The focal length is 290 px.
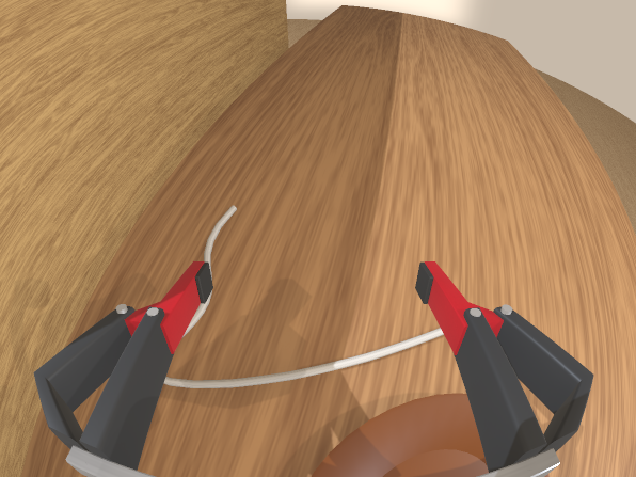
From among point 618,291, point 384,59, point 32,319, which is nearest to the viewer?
point 618,291

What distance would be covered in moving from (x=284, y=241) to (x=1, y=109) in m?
0.385

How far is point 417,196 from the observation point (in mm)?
260

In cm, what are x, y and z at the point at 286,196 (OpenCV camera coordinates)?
(-2.8, -3.7, 25.9)

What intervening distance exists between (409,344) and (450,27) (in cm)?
97.2

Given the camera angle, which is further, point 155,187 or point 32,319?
point 155,187

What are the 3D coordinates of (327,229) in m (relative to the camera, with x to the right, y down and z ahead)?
(0.007, -0.007, 0.238)

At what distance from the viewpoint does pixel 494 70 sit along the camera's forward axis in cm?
48.3

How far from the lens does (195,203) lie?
255 mm

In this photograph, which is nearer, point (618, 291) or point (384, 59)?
point (618, 291)

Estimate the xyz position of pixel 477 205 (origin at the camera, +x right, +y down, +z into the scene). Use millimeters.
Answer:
(156, -31, 256)

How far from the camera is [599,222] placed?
247 millimetres

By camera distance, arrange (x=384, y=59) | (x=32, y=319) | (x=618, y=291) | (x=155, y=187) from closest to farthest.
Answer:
(x=618, y=291), (x=32, y=319), (x=384, y=59), (x=155, y=187)

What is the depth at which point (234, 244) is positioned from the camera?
229 mm

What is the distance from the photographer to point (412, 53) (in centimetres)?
49.0

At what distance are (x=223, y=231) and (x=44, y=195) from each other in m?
0.308

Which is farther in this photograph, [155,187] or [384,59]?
[155,187]

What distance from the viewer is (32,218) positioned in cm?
26.4

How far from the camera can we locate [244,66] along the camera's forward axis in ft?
2.405

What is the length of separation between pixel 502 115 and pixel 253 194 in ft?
1.275

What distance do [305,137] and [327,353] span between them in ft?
0.749

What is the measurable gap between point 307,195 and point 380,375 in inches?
6.34

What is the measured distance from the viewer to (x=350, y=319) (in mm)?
195
